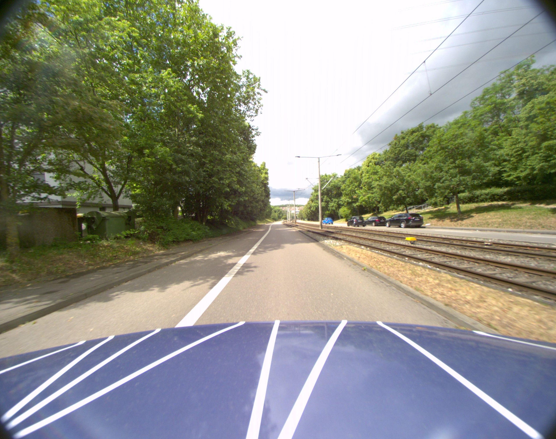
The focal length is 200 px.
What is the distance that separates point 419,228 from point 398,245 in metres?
13.8

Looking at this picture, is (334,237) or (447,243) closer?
(447,243)

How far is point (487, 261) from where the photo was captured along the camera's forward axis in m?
6.66

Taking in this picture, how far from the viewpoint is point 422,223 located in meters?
20.9

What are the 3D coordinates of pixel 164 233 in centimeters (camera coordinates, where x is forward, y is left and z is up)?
(1137, 654, -78)

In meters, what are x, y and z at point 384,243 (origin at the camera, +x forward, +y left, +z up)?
(11.00, -5.90, -1.36)

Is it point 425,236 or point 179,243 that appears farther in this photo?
point 425,236

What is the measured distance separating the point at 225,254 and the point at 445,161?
2389cm

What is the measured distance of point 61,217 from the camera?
23.0 feet

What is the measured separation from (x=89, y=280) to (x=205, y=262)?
352cm

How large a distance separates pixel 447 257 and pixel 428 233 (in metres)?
10.2

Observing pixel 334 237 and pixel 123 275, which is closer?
pixel 123 275

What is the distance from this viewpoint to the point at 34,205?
524 cm

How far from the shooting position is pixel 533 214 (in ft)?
50.0

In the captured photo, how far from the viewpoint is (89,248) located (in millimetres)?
7286

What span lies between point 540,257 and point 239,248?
12550mm

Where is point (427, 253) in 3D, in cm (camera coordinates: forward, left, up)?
(801, -602, -139)

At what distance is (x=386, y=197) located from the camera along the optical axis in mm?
29075

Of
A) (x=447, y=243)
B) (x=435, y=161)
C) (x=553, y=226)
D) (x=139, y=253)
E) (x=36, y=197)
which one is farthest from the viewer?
(x=435, y=161)

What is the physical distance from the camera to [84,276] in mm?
6065

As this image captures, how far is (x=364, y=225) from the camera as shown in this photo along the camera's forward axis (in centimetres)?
2634

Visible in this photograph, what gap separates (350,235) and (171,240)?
13.7m

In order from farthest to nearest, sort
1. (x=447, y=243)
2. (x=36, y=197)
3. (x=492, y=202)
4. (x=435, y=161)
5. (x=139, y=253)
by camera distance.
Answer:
(x=492, y=202) → (x=435, y=161) → (x=447, y=243) → (x=139, y=253) → (x=36, y=197)
